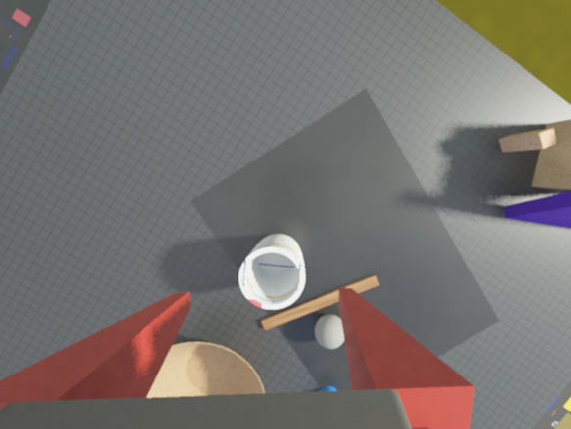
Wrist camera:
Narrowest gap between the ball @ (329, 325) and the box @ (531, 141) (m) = 0.293
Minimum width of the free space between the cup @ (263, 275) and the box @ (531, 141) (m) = 0.280
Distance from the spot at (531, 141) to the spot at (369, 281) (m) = 0.243
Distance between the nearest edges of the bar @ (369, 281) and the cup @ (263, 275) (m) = 0.040
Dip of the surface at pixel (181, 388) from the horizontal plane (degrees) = 55
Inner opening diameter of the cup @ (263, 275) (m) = 0.057
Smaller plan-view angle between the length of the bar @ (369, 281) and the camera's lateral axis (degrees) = 22
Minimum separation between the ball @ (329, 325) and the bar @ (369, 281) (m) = 0.010
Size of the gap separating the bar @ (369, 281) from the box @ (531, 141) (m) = 0.223
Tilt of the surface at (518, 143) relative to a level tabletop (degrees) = 90
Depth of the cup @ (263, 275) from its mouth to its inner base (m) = 0.072
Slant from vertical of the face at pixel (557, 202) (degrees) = 0
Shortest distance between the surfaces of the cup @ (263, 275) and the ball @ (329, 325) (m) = 0.062
